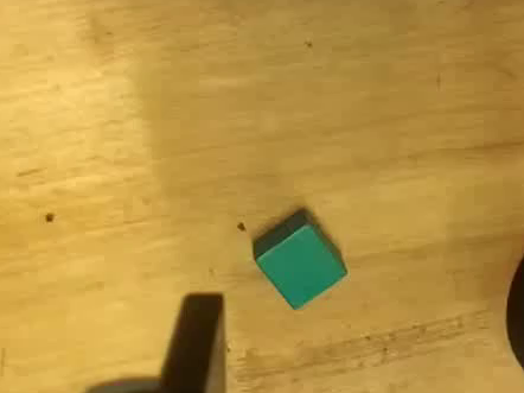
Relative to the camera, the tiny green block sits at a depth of 41.2cm.
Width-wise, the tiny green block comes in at 3.4cm.
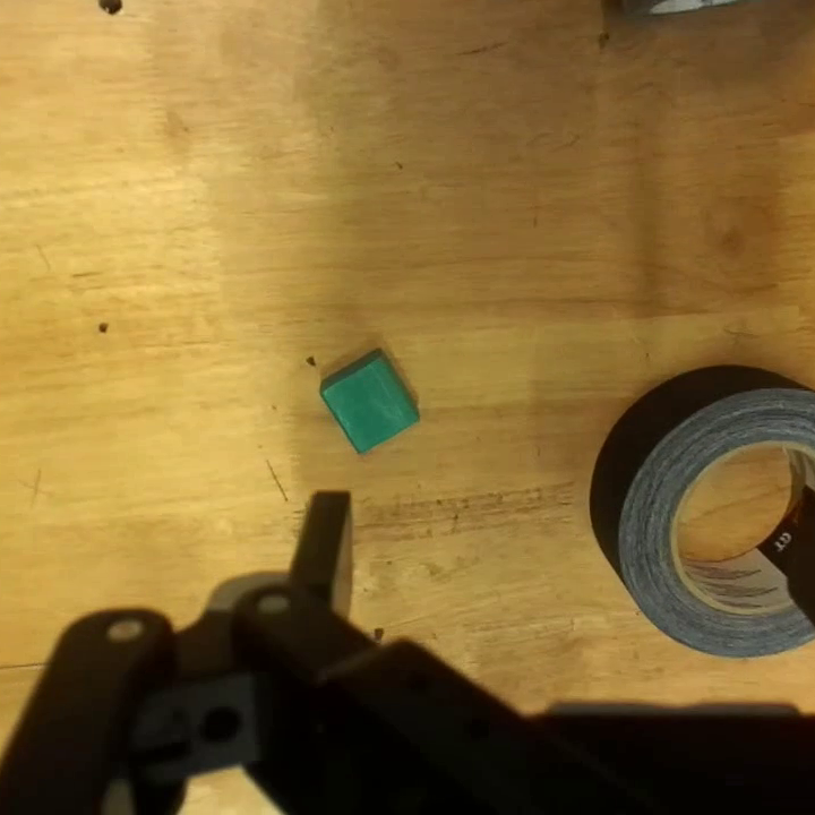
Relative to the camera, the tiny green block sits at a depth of 36.0cm.
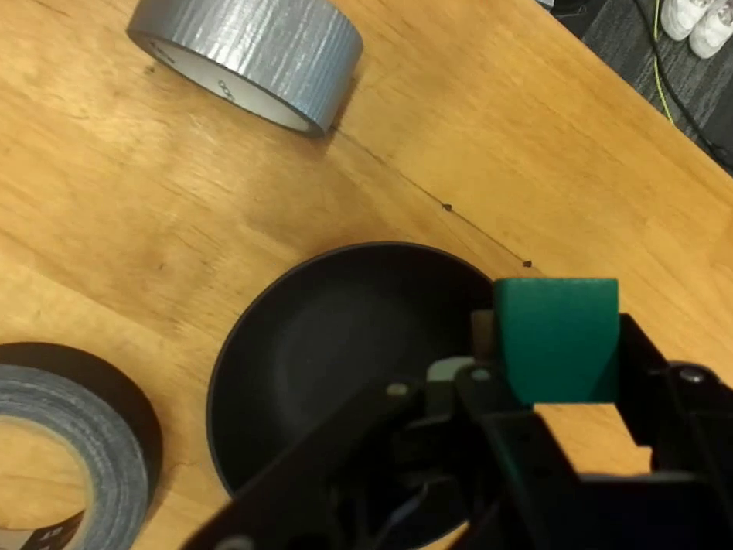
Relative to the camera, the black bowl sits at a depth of 34.4cm.
